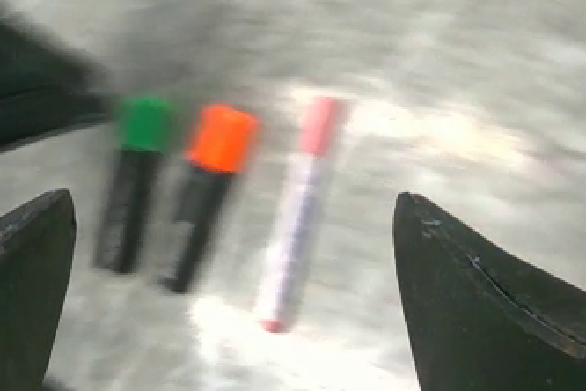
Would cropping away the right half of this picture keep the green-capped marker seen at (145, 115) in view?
yes
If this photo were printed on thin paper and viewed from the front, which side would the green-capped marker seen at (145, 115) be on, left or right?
left
